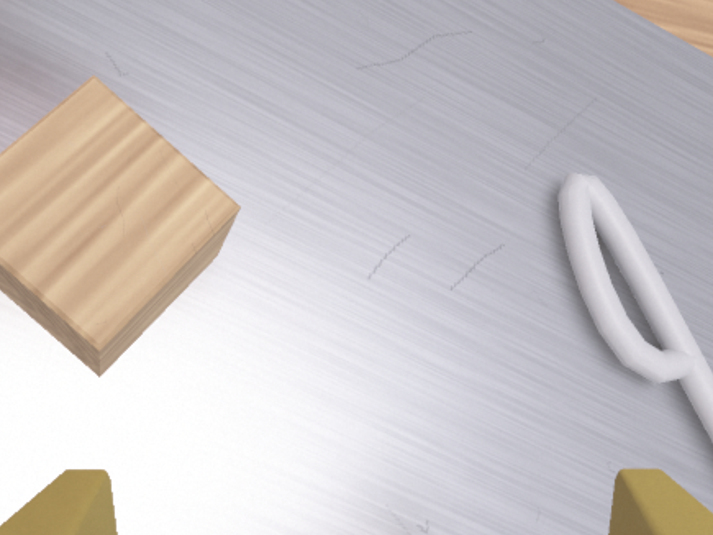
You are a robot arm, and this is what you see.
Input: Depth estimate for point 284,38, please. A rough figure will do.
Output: 0.18 m
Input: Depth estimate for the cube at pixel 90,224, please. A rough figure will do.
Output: 0.13 m
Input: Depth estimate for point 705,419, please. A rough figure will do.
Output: 0.18 m
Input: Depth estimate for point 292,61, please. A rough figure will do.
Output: 0.18 m
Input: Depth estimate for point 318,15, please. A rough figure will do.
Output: 0.18 m
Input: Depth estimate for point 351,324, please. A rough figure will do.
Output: 0.17 m
